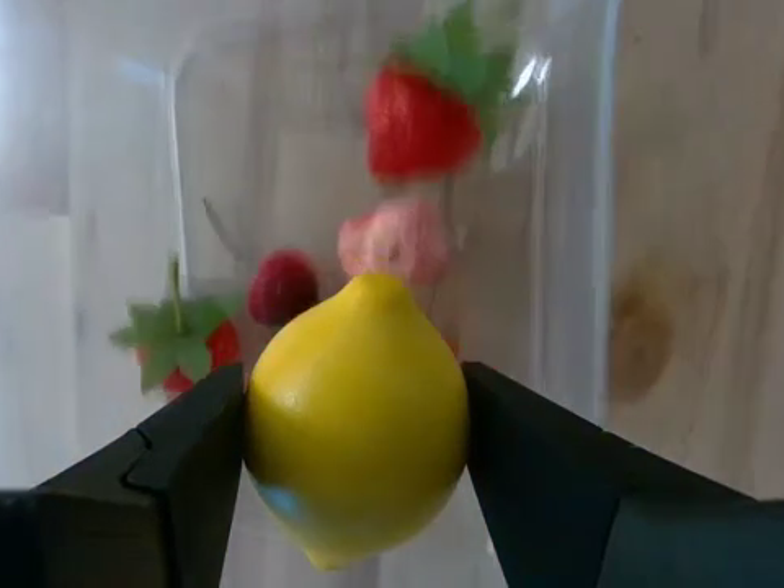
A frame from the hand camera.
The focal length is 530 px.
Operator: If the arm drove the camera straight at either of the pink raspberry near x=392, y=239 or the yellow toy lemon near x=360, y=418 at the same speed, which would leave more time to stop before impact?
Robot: The pink raspberry
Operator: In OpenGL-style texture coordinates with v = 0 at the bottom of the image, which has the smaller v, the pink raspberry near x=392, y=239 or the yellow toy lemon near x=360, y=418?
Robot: The yellow toy lemon
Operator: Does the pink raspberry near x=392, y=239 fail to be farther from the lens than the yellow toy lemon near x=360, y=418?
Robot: No
